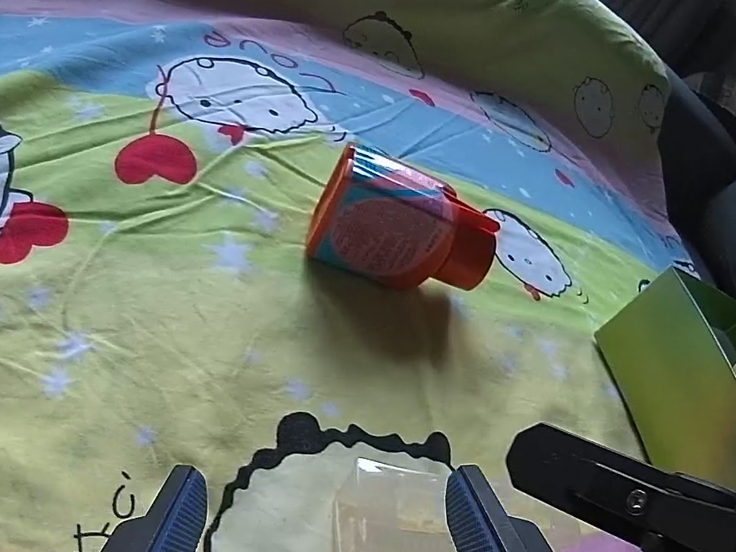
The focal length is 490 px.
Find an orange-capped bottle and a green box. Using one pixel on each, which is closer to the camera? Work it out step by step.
Orange-capped bottle: pixel (393, 225), depth: about 19.8 cm
Green box: pixel (671, 351), depth: about 22.9 cm
Compare the depths: 19.8 < 22.9
Closer to the camera: orange-capped bottle
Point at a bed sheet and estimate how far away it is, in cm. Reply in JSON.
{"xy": [4, 211], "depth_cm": 16.9}
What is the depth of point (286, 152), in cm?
25.7
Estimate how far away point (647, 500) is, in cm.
8.5
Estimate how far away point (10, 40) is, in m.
0.23
